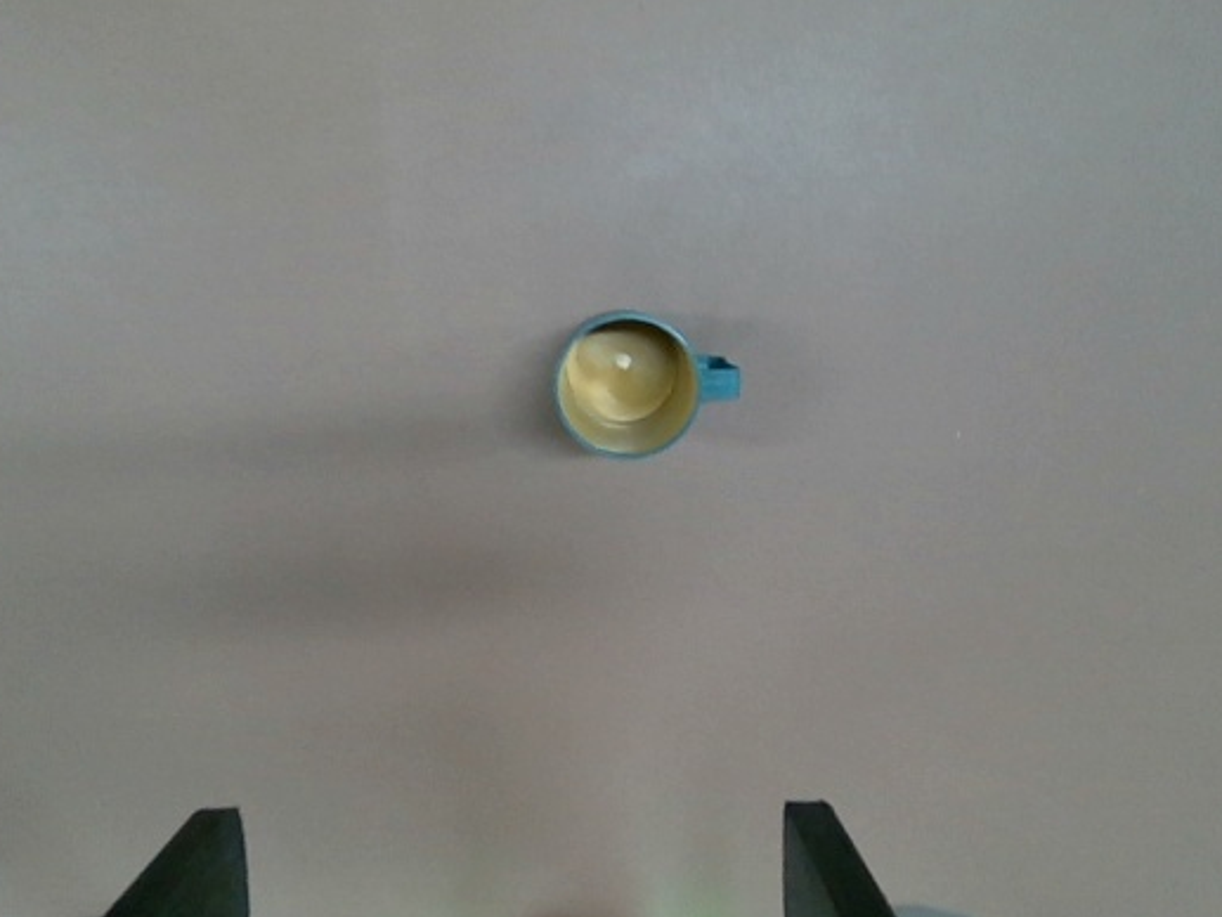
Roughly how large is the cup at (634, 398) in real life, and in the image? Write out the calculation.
True size ≈ 9.0 cm
Opposite edges: (601, 452), (676, 332)
Apparent size = √((676 - 601)² + (452 - 332)²) = 142 px
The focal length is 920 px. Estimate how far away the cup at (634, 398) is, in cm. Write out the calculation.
Depth = focal length · true size / apparent size = 920 · 9.0 / 142 = 58.3 cm
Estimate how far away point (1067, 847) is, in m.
0.678
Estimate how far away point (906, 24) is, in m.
0.545
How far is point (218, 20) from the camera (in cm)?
55.9
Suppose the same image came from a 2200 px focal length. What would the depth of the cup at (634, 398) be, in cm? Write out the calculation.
Depth = focal length · true size / apparent size = 2200 · 9.0 / 142 = 139.4 cm
